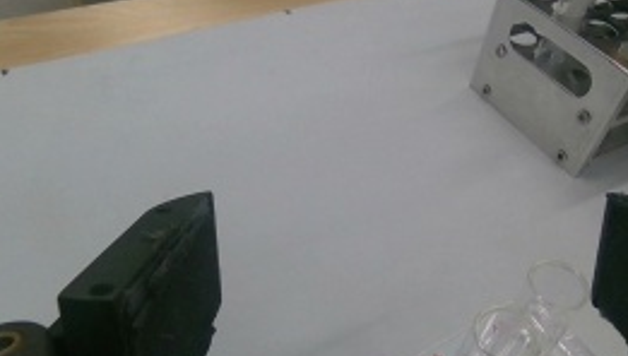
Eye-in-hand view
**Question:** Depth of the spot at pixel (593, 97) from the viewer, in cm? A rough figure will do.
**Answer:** 28

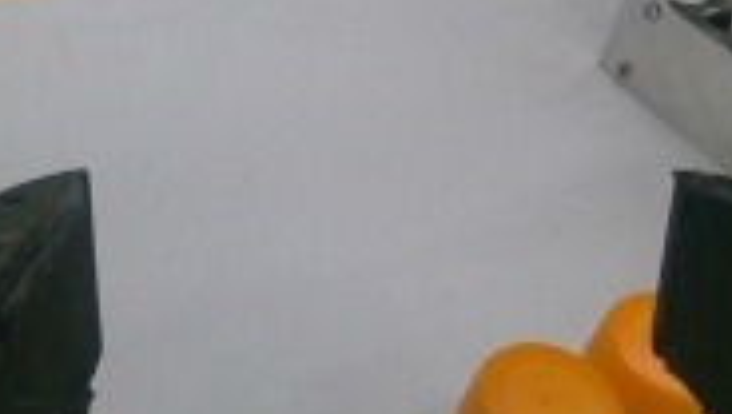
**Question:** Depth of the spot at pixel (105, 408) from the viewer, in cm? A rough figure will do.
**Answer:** 24

